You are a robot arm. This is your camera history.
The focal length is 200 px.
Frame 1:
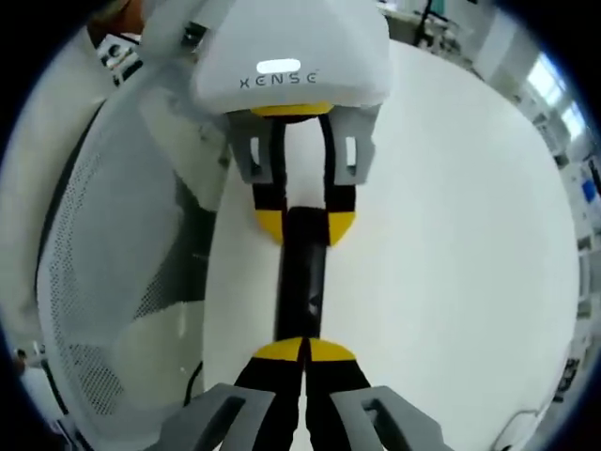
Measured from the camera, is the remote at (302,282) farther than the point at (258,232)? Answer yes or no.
no
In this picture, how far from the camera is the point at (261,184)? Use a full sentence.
The distance from the camera to the point at (261,184) comes out to 13.3cm.
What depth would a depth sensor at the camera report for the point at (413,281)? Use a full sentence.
The point at (413,281) is at a depth of 17.5cm.
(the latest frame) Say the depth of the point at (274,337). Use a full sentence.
Relative to the camera, the point at (274,337) sits at a depth of 16.8cm.
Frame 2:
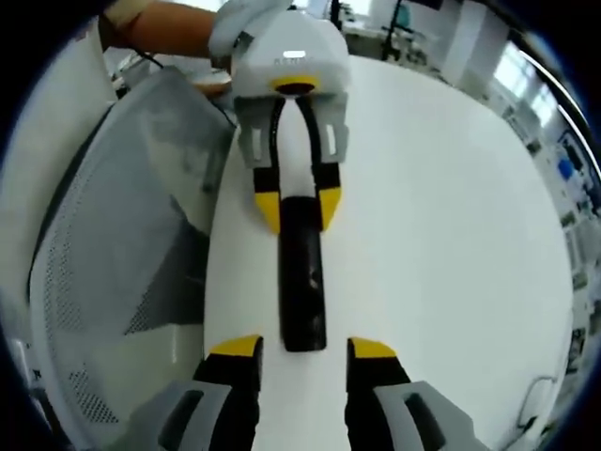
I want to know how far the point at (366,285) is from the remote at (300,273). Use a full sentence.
Measured in 3D, the distance from the point at (366,285) to the remote at (300,273) is 6.9cm.
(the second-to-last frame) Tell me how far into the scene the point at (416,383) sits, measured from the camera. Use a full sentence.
The distance from the camera to the point at (416,383) is 14.9cm.
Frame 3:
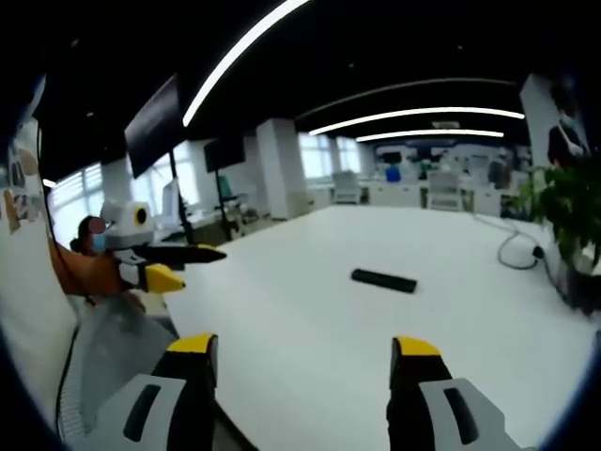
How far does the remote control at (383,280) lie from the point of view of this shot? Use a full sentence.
The z-distance from the camera to the remote control at (383,280) is 38.6cm.
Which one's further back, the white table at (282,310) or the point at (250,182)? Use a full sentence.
Measured from the camera, the farther of the white table at (282,310) and the point at (250,182) is the point at (250,182).
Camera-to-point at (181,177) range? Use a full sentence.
The picture puts the point at (181,177) at a depth of 337.6cm.
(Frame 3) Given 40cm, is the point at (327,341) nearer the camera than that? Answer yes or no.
yes
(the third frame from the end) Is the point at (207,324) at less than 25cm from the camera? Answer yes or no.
yes
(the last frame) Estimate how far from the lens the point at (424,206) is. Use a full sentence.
From the lens, the point at (424,206) is about 234.8cm away.
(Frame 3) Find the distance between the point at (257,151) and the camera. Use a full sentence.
From the lens, the point at (257,151) is about 433.4cm away.
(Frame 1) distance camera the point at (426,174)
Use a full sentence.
The range from the camera to the point at (426,174) is 20.1cm.
